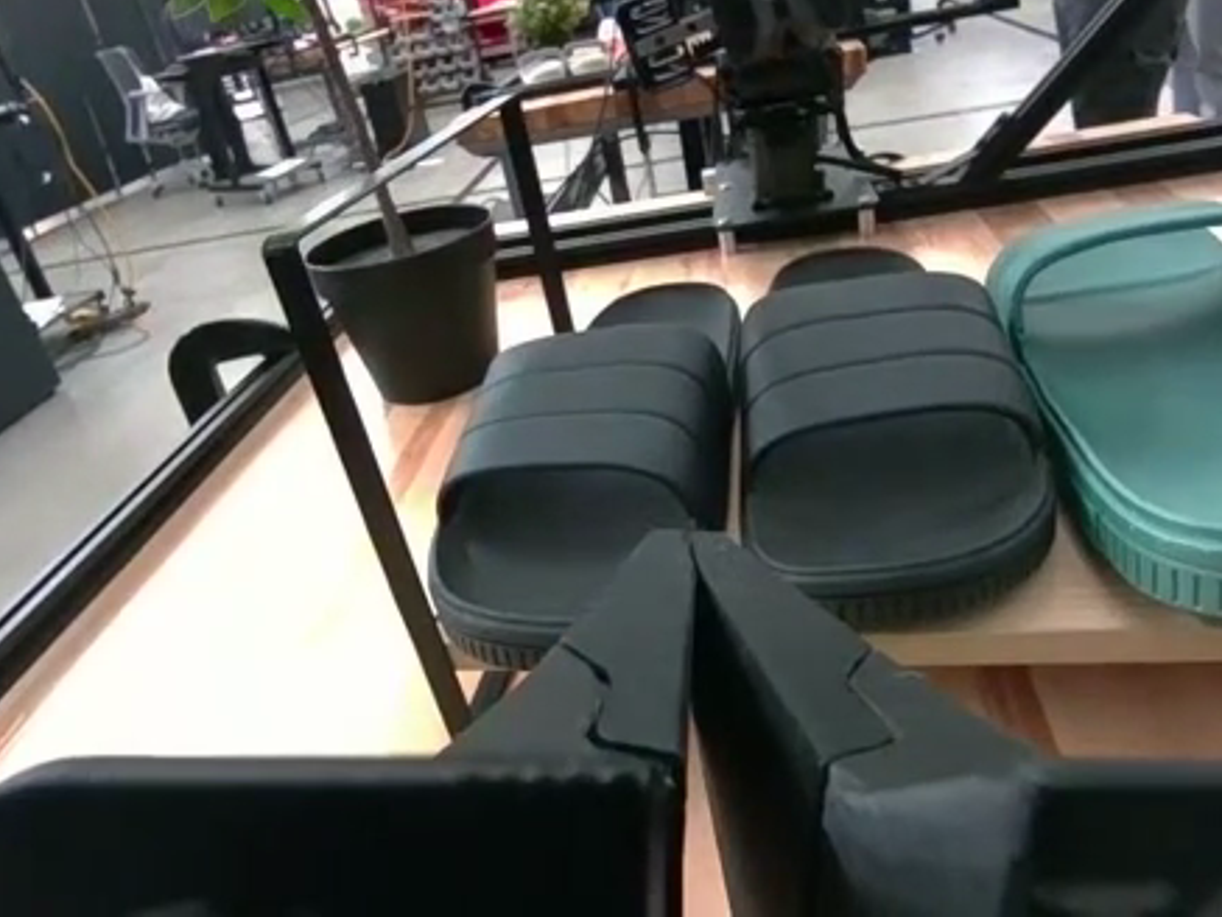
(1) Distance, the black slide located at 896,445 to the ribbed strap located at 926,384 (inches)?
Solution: 0.9 in
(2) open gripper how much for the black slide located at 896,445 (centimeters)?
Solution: 8.8 cm
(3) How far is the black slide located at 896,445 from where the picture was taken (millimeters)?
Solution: 280 mm
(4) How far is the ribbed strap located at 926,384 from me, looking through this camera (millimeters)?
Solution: 283 mm
